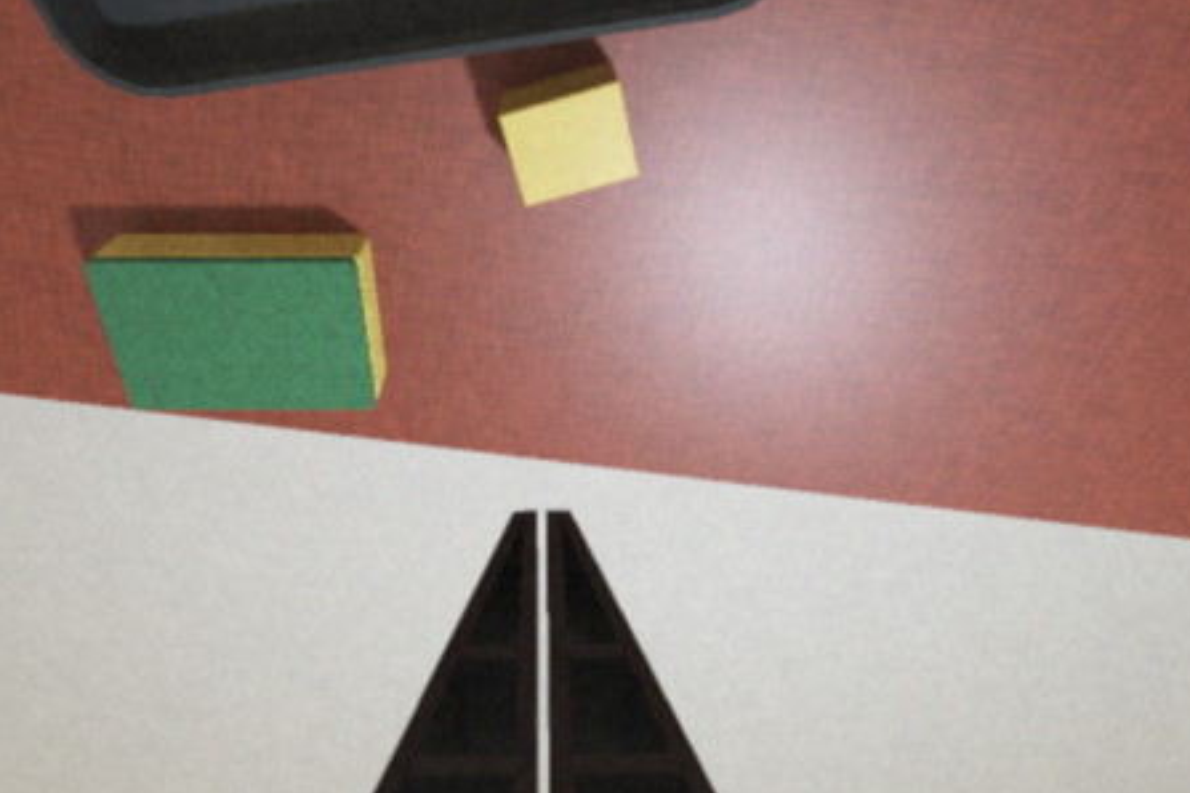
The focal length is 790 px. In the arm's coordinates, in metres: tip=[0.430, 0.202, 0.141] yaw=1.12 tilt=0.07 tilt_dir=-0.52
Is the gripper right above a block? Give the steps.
Block: pixel (568, 134)
Spot straight below the gripper: (542, 133)
Gap right in the picture ~ 0.009 m
Gap up in the picture ~ 0.000 m
Picture right, in the arm's axes = (cos(yaw), sin(yaw)) = (cos(1.12), sin(1.12)) = (0.436, 0.900)
Picture up, in the arm's axes = (-sin(yaw), cos(yaw)) = (-0.900, 0.436)
Move = gap right * picture right + gap up * picture up = 0.009 * (0.436, 0.900) + 0.000 * (-0.900, 0.436) = (0.004, 0.008) m
Goal = tip + move = (0.430, 0.202) + (0.004, 0.008) = (0.434, 0.210) m
Distance to move = sqrt(0.004**2 + 0.008**2) = 0.009 m
Lined up (within 0.02 m)? 0.009 < 0.02, so yes
